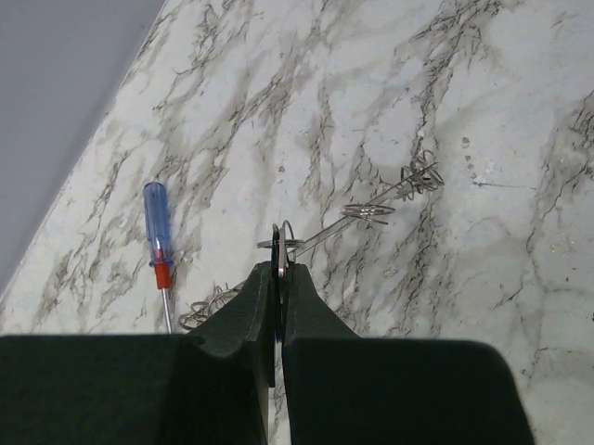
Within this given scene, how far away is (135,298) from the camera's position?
397 millimetres

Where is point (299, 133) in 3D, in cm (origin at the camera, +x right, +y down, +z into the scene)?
(-0.1, -9.3, 36.0)

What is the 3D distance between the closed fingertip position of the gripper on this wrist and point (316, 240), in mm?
182

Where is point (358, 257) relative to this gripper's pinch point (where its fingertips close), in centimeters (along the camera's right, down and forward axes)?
(5.7, 0.7, 16.3)

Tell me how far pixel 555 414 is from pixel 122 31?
59.7 centimetres

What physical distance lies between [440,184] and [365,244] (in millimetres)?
79

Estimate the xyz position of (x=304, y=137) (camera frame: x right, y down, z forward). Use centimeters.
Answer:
(0.5, -8.8, 35.6)

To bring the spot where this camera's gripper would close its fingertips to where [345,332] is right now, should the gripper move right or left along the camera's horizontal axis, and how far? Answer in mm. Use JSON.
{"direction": "right", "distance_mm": 17}

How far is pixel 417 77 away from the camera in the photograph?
325 mm

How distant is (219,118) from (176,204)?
0.350ft

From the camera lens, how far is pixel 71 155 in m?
0.486

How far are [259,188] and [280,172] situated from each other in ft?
0.088

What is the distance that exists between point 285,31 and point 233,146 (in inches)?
5.49

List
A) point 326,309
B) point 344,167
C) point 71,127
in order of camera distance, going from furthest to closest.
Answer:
1. point 71,127
2. point 344,167
3. point 326,309

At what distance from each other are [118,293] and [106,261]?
45mm

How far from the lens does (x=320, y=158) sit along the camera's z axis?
34.5cm

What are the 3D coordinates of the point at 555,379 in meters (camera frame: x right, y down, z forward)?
(0.173, 0.104, 0.244)

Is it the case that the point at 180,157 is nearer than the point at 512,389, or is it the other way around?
the point at 512,389

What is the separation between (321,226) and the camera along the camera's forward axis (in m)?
0.331

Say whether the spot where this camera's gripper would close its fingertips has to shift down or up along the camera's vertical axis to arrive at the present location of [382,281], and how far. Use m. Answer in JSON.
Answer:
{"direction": "down", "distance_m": 0.026}

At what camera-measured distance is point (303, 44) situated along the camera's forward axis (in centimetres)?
38.0

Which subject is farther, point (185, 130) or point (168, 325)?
point (185, 130)

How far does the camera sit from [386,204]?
1.024 ft

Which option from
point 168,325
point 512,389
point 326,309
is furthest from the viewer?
point 168,325

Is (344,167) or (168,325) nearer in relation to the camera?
(344,167)

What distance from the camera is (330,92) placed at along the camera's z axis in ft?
1.166

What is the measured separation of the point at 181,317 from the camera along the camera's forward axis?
36.8cm
